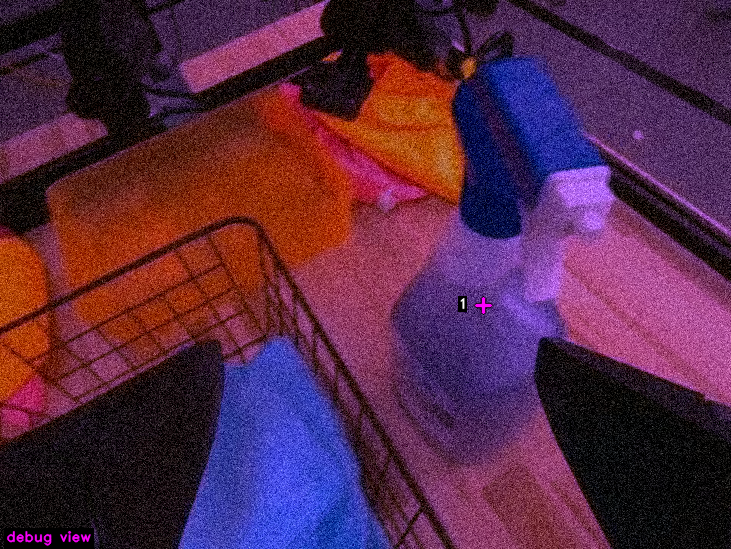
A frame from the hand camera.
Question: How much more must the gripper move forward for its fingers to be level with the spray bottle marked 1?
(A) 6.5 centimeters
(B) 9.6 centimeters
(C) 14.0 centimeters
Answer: C

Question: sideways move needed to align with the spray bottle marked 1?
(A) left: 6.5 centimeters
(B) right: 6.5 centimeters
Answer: B

